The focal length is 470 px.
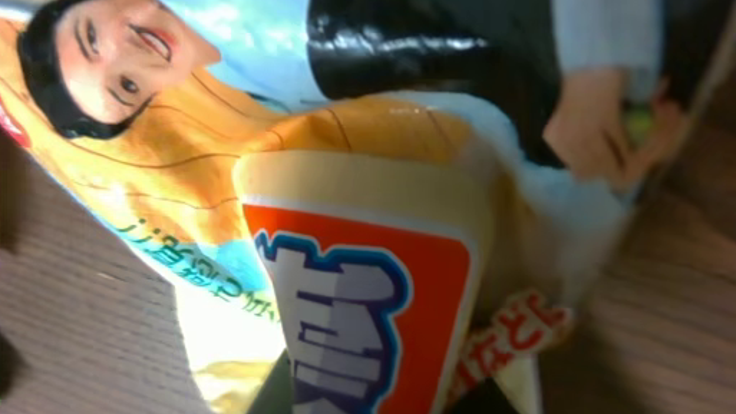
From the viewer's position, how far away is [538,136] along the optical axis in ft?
0.20

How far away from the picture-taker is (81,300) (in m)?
0.13

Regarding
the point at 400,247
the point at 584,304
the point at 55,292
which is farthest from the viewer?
the point at 55,292

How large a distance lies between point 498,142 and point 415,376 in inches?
1.28

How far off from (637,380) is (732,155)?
0.05 m

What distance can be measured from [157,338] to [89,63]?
8.2 cm

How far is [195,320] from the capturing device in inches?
4.65

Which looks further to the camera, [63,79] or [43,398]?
[43,398]

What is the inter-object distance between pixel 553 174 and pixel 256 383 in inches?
3.50

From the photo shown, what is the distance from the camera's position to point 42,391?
0.457 feet

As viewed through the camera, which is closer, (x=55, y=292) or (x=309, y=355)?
(x=309, y=355)

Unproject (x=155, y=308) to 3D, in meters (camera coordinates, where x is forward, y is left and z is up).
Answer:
(0.123, 0.056, -0.027)

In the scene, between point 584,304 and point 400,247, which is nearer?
point 400,247

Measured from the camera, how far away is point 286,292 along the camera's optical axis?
0.198ft

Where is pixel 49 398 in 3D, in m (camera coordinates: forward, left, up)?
(0.140, 0.096, -0.058)

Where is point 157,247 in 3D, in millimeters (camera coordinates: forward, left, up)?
(89, 40, -8)

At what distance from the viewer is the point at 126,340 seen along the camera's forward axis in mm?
128

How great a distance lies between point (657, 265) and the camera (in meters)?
0.10

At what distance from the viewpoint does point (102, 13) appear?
0.225ft

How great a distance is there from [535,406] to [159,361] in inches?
3.92

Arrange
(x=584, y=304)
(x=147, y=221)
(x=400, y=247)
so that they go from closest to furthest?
(x=400, y=247) → (x=147, y=221) → (x=584, y=304)

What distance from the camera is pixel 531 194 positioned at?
6.4 centimetres

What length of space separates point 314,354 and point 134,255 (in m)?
0.08
